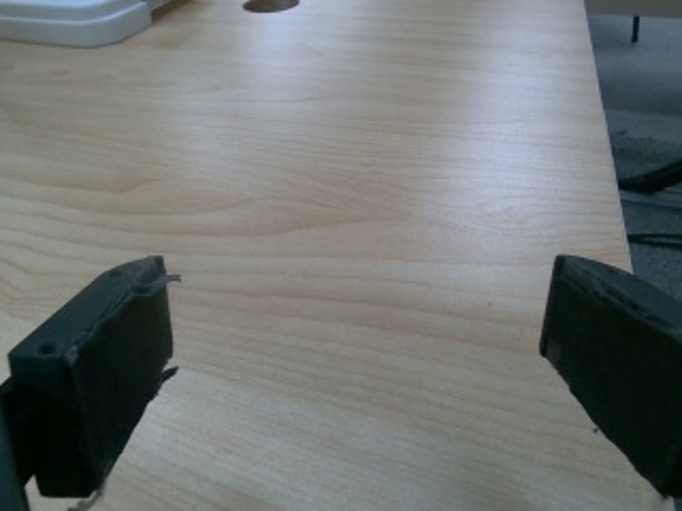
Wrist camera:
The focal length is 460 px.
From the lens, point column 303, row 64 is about 30.3 cm away.
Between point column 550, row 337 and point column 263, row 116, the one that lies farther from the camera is point column 263, row 116.
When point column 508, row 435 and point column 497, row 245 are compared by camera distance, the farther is point column 497, row 245.
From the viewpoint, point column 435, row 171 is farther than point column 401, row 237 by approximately 3.1 cm.
